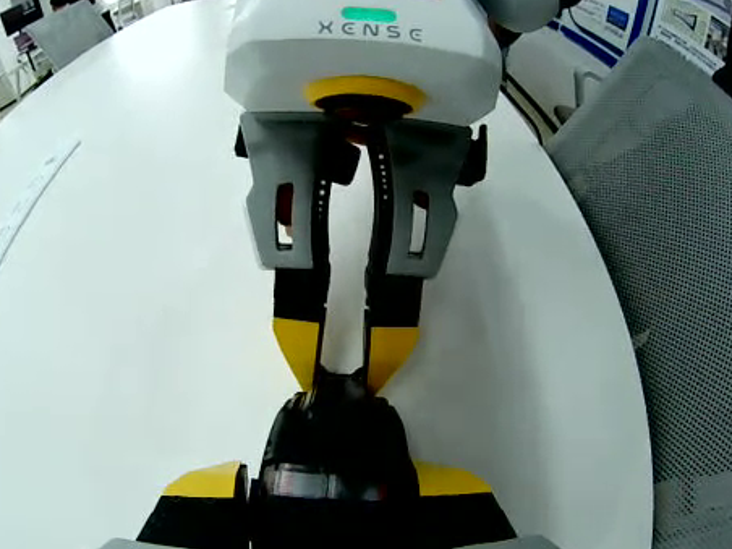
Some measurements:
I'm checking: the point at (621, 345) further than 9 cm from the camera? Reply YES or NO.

YES.

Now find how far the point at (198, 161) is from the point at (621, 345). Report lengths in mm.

386 mm.

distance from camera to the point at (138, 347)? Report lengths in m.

0.175 m.

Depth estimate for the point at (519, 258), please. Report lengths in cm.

23.6 cm.

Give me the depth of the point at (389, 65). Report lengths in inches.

2.4 in.

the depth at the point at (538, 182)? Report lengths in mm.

295 mm.

